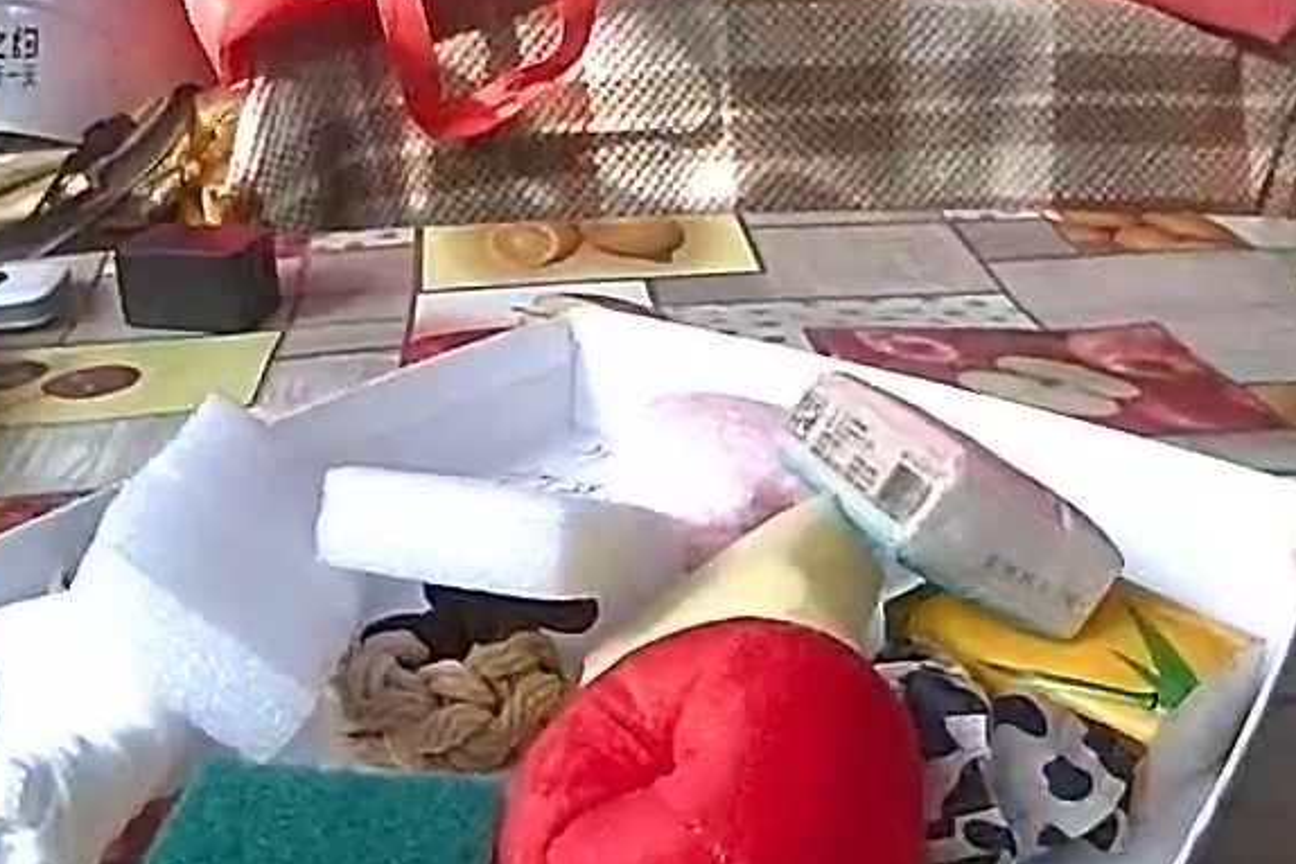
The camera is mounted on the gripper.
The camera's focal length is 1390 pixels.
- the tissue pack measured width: 29 millimeters
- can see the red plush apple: yes
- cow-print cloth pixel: column 1003, row 774
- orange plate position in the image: not in this picture
